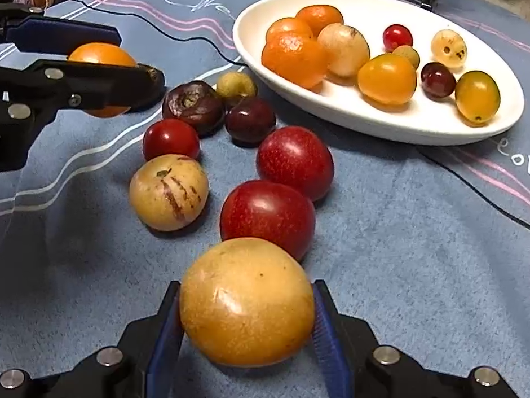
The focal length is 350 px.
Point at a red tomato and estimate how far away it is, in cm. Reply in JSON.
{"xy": [168, 135], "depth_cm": 18.7}
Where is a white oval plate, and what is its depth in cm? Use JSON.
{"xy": [378, 122], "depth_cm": 18.0}
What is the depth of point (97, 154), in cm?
21.0
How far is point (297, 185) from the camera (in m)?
0.163
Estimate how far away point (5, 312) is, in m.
0.134
